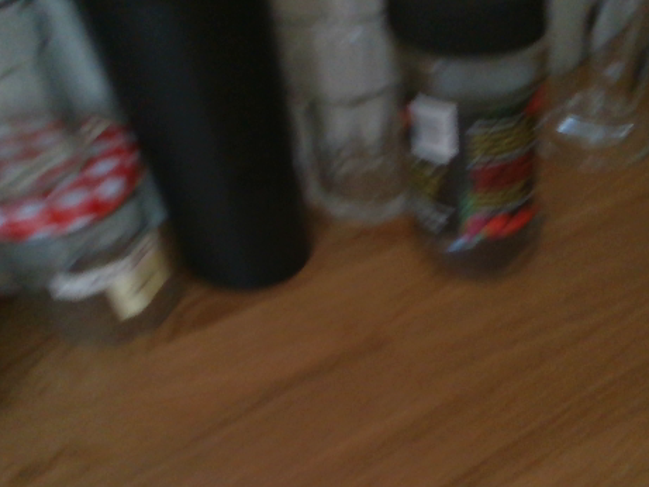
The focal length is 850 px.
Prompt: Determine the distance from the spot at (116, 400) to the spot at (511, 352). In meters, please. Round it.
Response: Roughly 0.18m.

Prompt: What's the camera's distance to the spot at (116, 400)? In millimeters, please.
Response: Roughly 389mm.

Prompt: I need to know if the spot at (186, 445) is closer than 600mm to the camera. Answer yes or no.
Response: Yes.

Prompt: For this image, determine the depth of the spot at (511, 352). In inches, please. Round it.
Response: Roughly 16in.

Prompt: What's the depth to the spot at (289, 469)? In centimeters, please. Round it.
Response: Roughly 35cm.

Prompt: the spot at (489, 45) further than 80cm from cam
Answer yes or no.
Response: No.

